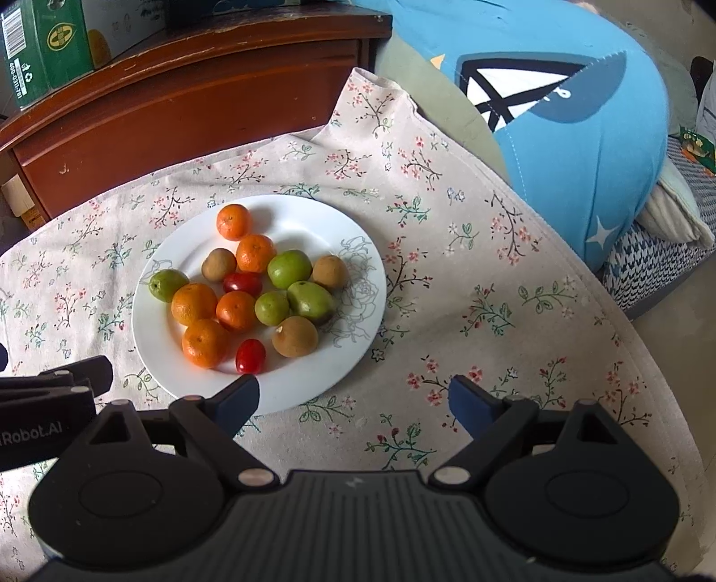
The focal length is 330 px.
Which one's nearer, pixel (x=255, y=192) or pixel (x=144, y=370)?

pixel (x=144, y=370)

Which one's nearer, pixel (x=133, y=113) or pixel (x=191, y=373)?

pixel (x=191, y=373)

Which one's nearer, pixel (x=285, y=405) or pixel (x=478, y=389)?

pixel (x=478, y=389)

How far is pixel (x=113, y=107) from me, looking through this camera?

approx. 23.8cm

